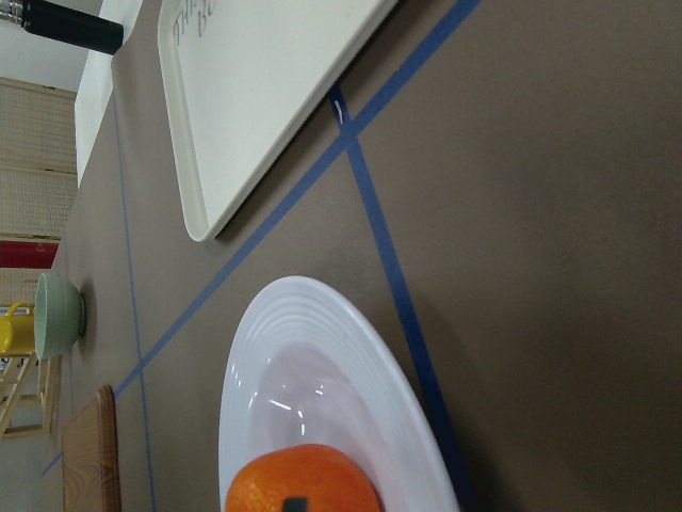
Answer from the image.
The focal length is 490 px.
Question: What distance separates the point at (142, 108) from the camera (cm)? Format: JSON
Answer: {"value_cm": 56.6}

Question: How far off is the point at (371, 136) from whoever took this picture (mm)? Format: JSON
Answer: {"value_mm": 246}

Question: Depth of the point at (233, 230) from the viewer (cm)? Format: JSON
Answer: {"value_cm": 36.6}

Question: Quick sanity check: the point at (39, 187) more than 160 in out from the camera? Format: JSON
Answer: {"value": false}

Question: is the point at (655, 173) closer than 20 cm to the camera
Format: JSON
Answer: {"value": true}

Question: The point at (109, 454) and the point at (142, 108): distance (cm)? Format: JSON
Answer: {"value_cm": 41.9}

